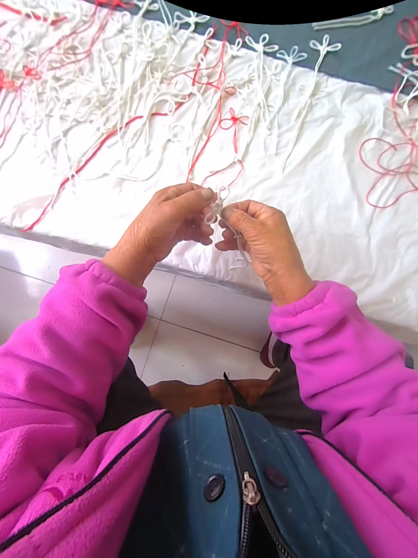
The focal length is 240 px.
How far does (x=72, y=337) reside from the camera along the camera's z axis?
238 millimetres

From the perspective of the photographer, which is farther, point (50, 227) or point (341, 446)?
point (50, 227)

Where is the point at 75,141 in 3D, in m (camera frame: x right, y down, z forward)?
(-0.229, -0.236, 0.404)

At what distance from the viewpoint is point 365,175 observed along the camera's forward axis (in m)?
0.424

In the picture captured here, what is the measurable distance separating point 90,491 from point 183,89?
53.2cm

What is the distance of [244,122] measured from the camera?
0.417 meters

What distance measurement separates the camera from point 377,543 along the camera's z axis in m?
0.140

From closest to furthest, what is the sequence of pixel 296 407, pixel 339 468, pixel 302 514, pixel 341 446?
pixel 302 514
pixel 339 468
pixel 341 446
pixel 296 407

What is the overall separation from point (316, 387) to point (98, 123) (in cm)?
52.8

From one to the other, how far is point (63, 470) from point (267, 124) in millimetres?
526

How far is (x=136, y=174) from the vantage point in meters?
0.409

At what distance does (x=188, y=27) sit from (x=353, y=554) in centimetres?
67.6

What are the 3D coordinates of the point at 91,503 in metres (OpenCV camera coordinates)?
(-0.060, 0.114, 0.119)

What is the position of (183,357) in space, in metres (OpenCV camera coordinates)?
(-0.086, 0.262, 0.791)

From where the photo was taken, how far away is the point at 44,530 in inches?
4.06

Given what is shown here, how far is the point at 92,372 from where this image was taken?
0.840 feet

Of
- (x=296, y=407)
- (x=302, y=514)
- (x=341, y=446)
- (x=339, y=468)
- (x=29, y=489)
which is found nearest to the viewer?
(x=302, y=514)

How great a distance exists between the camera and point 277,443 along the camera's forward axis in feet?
0.603

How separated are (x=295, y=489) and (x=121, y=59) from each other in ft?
2.028

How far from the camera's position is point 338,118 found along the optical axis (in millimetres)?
429

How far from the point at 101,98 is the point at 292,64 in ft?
1.142

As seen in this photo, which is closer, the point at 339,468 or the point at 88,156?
the point at 339,468

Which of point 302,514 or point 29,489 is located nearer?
point 302,514
